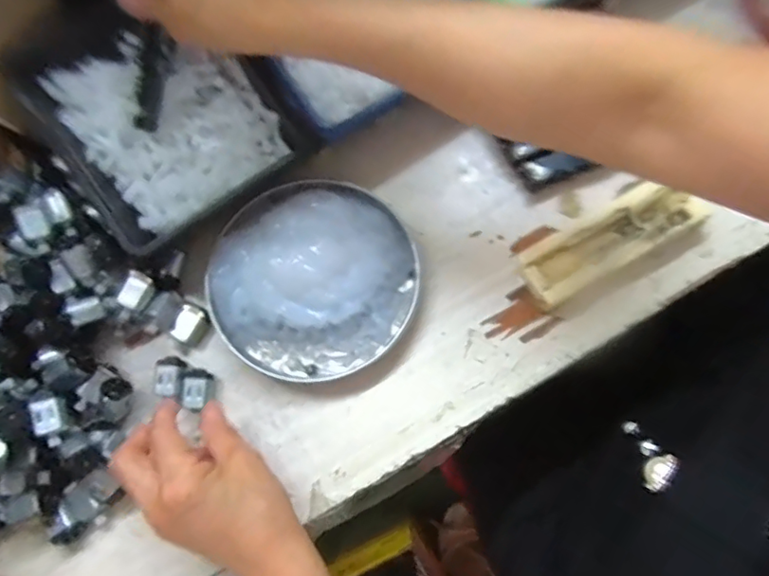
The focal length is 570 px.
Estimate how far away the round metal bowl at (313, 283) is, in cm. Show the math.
Edges: (203, 283), (421, 283)
True size ≈ 15.3 cm
Size in pixels = 421 - 203 = 218 px
Depth = focal length · true size / size in pixels = 570 · 15.3 / 218 = 40.0 cm
